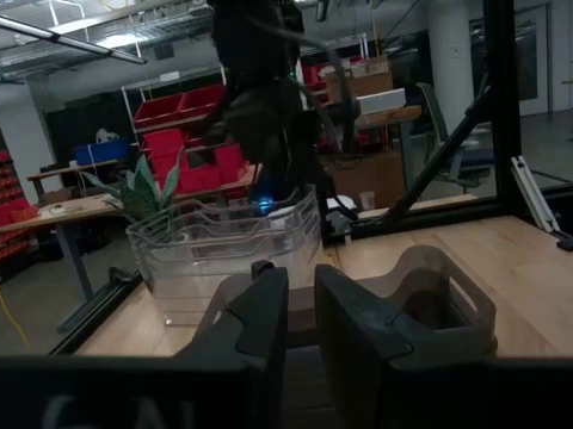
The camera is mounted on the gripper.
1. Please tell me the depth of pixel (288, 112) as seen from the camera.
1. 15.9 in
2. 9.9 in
1. 15.9 in
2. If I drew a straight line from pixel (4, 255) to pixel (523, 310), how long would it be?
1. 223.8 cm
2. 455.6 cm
2. 455.6 cm
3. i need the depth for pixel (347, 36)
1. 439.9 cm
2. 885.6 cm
1. 439.9 cm
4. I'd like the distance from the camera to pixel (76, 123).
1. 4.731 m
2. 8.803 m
1. 4.731 m
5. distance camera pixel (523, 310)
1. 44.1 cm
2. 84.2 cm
1. 44.1 cm
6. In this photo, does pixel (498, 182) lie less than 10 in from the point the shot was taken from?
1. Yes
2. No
2. No
